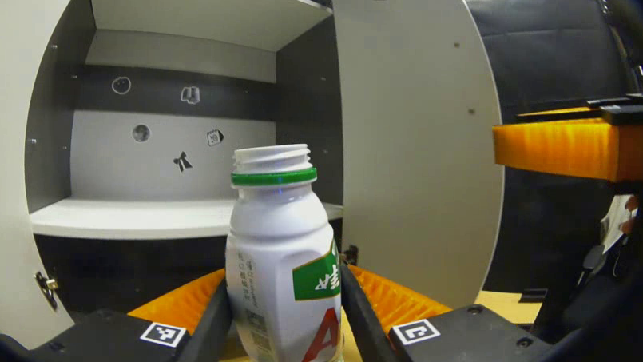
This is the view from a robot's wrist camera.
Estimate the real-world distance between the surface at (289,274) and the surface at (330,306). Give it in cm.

Straight line: 3.1 centimeters.

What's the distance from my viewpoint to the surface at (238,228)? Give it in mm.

102 millimeters from the camera.

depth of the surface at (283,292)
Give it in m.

About 0.101 meters from the camera.

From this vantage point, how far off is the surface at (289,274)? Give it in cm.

The depth is 10.1 centimeters.

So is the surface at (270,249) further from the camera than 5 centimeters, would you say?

Yes.

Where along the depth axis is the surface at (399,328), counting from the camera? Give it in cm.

About 7.7 centimeters from the camera.

